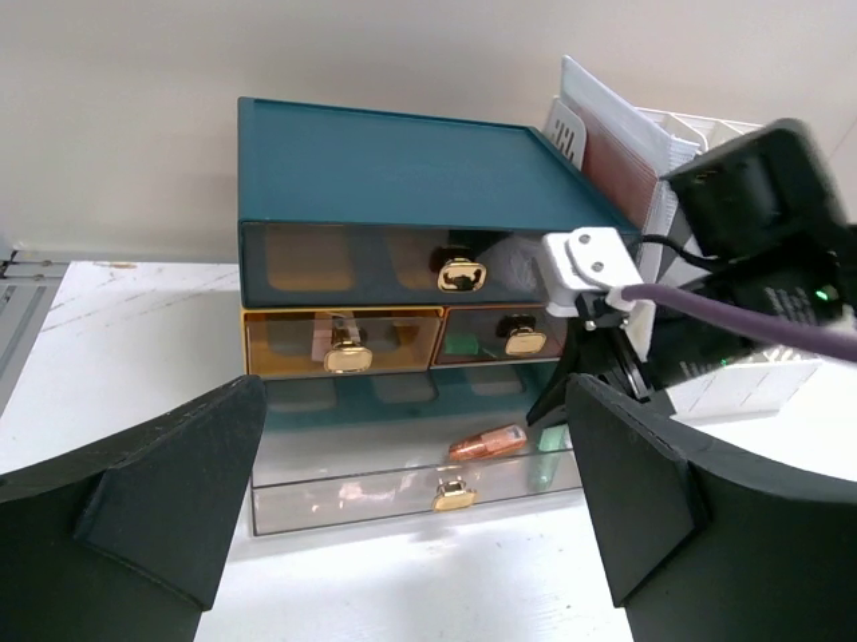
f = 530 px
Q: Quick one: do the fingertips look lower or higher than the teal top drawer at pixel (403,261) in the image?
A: The fingertips are lower in the image.
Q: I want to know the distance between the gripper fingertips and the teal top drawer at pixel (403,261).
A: I'd put it at 262 millimeters.
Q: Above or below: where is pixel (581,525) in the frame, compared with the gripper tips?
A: Pixel (581,525) appears below the gripper tips in the frame.
